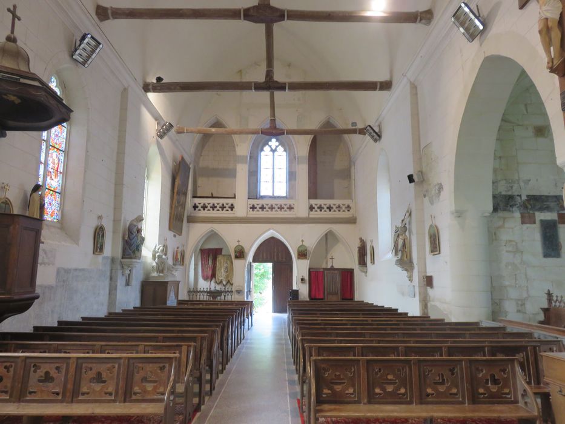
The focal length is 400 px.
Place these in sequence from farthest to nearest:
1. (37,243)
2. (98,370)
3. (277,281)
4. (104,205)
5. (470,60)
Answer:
1. (277,281)
2. (104,205)
3. (470,60)
4. (37,243)
5. (98,370)

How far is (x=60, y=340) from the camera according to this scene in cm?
478

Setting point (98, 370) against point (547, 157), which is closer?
point (98, 370)

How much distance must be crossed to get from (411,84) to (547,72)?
4.99 metres

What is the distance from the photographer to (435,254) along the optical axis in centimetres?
795

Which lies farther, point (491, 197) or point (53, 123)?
point (491, 197)

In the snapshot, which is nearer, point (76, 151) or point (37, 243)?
point (37, 243)

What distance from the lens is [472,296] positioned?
694cm

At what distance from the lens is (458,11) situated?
20.9 feet

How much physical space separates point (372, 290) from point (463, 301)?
6890 millimetres

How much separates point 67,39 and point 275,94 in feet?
36.2

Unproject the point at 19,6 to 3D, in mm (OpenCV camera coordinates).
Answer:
(-3754, -2922, 5766)

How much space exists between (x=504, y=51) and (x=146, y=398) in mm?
6012

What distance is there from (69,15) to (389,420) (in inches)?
308

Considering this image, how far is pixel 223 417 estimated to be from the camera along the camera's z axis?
4.08 m

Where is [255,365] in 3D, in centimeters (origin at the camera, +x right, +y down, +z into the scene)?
(-43, 248, 652)

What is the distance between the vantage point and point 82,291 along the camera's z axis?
749cm

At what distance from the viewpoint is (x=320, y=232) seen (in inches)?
644

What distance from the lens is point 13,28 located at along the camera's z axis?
14.1 ft

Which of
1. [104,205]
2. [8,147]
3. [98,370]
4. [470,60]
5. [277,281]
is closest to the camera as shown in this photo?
[98,370]

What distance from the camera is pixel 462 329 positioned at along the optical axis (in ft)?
18.3

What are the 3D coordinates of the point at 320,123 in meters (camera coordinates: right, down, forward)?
(1.59, -3.66, 16.81)

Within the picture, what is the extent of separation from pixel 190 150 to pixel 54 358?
13.7m
